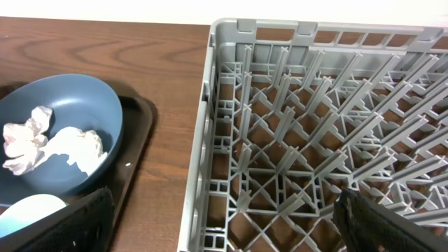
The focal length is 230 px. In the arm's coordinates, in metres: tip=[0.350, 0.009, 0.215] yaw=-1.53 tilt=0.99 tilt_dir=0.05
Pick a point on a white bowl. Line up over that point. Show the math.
White bowl: at (38, 206)
Going straight down, the gripper lands at: (225, 246)
Gap right in the picture ≈ -0.192 m
Gap up in the picture ≈ 0.030 m
Picture right, in the arm's axes = (cos(yaw), sin(yaw)) = (cos(-1.53), sin(-1.53)) = (0.041, -0.999)
Picture up, in the arm's axes = (-sin(yaw), cos(yaw)) = (0.999, 0.041)
Move = gap right * picture right + gap up * picture up = -0.192 * (0.041, -0.999) + 0.030 * (0.999, 0.041) = (0.022, 0.193) m
Target = tip + move = (0.350, 0.009) + (0.022, 0.193) = (0.372, 0.202) m
Distance to move = sqrt(0.022^2 + 0.193^2) = 0.194 m
Lined up before moving (within 0.02 m)? 0.194 >= 0.02, so no
